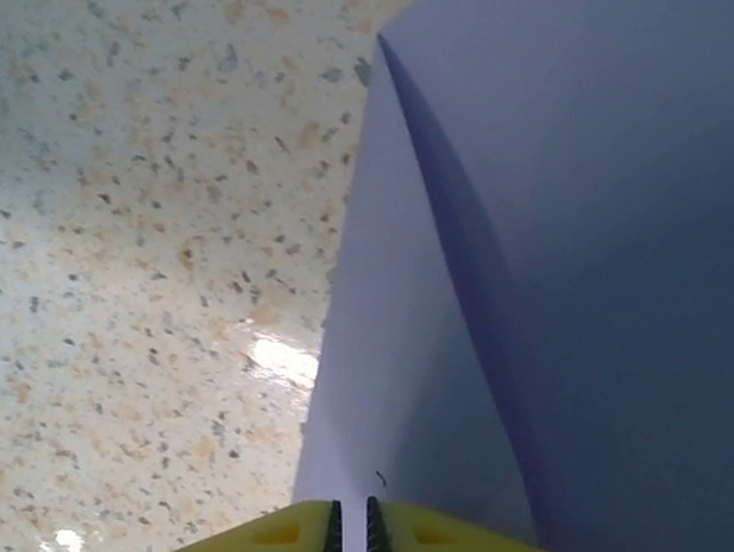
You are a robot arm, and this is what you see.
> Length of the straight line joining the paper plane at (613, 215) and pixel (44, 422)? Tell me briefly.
5.5 in
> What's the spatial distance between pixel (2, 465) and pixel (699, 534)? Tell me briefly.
Just about 6.5 in.
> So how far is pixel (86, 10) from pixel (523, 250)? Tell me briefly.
approx 3.9 in
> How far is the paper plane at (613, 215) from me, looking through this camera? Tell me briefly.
It's roughly 3.7 in from the lens.
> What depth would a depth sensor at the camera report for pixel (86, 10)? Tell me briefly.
Estimated at 5.2 in.
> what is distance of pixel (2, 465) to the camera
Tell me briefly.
6.7 in.
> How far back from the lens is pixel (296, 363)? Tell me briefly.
Depth: 5.1 in.
